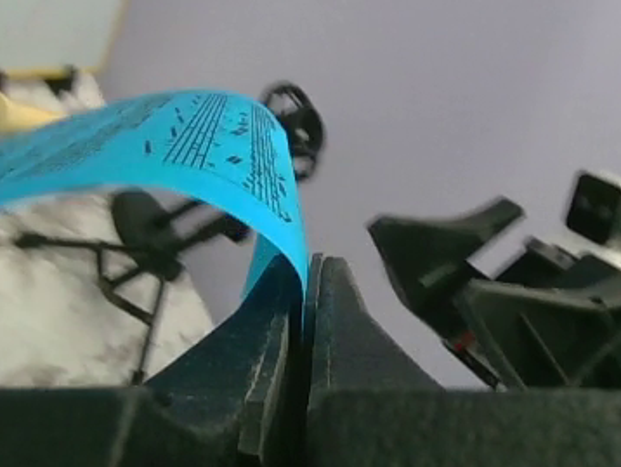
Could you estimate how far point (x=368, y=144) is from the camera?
~82.6 cm

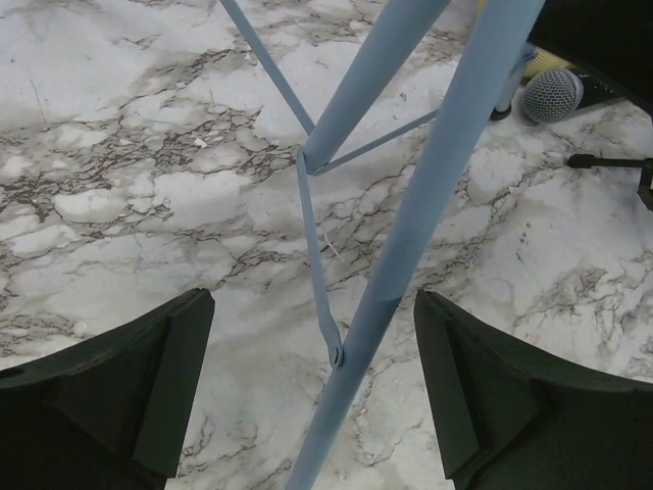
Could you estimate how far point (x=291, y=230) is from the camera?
~29.3 cm

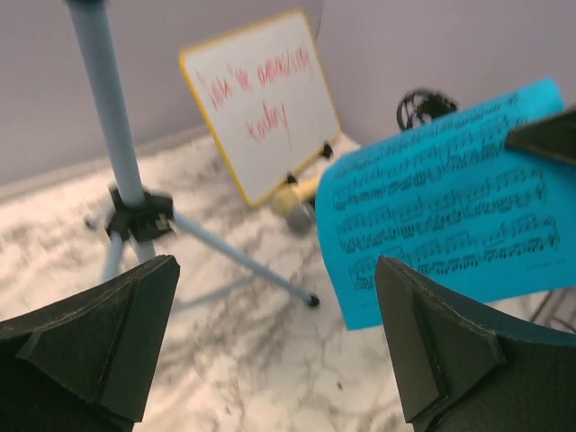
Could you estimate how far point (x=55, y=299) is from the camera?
~49.6 cm

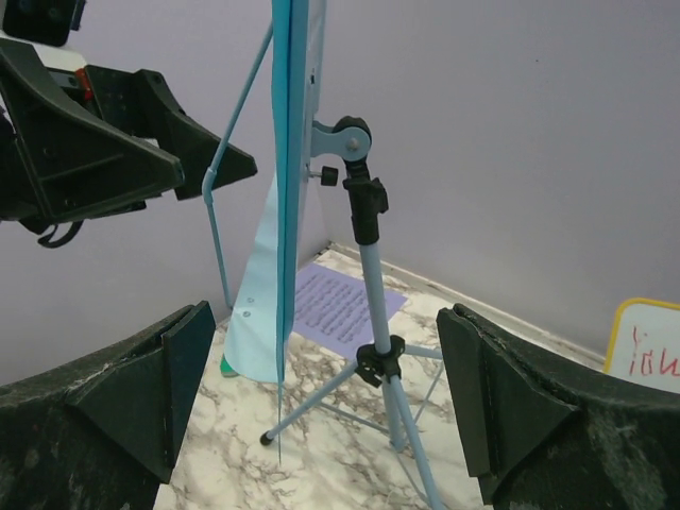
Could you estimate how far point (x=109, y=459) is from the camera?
~8.4 cm

